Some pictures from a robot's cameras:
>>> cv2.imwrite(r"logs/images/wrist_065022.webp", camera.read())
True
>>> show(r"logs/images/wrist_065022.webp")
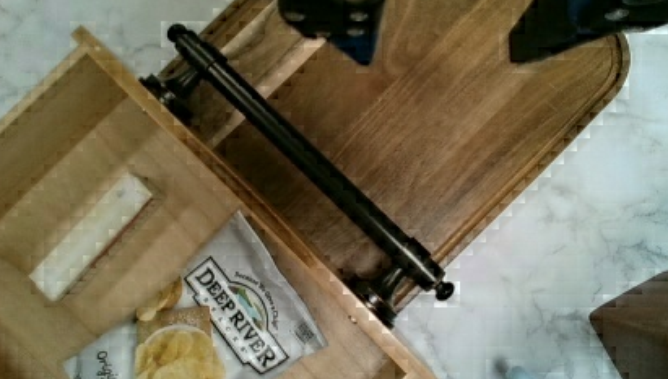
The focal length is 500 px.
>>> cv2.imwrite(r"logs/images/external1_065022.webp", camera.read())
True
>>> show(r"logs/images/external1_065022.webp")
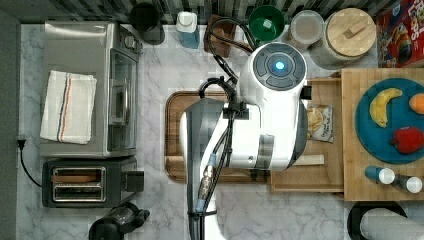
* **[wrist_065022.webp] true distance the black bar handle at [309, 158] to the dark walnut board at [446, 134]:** 0.140 metres.
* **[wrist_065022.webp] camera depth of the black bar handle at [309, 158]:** 0.383 metres.
